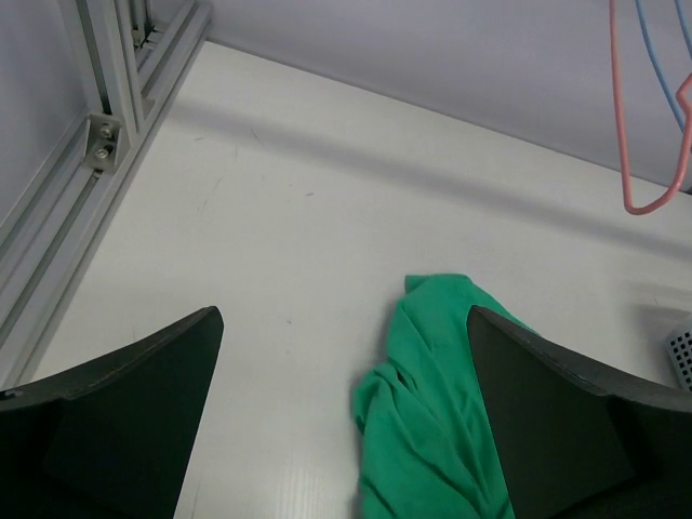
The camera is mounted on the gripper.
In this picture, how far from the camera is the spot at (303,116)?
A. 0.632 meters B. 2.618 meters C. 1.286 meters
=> A.
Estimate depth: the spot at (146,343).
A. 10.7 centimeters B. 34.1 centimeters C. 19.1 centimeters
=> A.
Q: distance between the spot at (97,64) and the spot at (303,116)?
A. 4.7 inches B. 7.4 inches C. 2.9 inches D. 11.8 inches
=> D.
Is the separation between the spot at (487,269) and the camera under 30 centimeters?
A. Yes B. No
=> B.
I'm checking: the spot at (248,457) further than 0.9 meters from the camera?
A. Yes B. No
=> B.
